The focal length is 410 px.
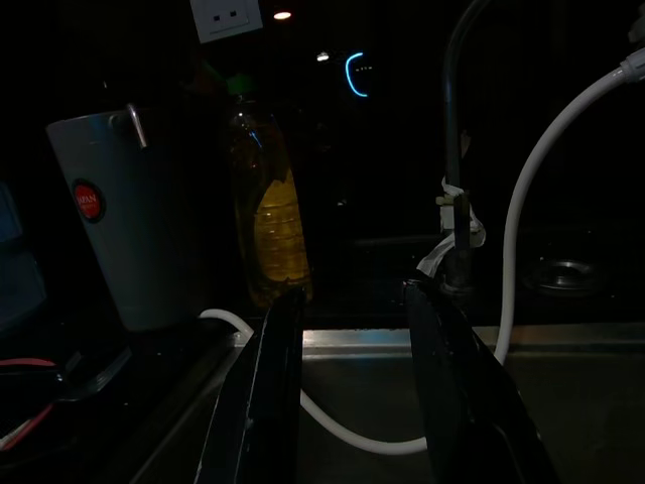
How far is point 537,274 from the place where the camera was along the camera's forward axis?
426 mm

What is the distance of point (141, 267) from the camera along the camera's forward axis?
1.417 feet

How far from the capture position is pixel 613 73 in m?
0.27

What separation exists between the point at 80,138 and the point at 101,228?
9.2 cm

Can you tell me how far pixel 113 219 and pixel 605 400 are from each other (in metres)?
0.50

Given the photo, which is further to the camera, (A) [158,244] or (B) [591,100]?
(A) [158,244]

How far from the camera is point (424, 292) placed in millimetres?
92

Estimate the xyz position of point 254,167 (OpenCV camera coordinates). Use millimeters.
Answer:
(-75, -69, 435)

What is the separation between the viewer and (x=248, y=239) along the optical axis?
18.73 inches

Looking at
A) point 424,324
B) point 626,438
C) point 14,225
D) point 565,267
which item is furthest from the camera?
point 14,225

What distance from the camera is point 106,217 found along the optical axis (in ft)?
1.36

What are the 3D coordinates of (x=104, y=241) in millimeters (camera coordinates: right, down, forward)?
(-234, 11, 427)

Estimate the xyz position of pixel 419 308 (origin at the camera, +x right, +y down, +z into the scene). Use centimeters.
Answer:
(2.2, 1.8, 9.4)

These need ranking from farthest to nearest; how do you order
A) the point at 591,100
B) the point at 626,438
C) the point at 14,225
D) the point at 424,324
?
the point at 14,225 > the point at 626,438 > the point at 591,100 > the point at 424,324

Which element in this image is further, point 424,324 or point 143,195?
point 143,195

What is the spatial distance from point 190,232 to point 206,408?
0.19 meters

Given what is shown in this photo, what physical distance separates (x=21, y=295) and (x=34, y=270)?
0.04m

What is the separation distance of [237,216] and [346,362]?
204mm

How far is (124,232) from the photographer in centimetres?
42.0

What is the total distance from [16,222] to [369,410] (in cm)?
51.4

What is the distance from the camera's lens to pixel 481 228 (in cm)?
37.7

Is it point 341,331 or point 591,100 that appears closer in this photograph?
point 591,100

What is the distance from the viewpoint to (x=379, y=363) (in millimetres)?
409
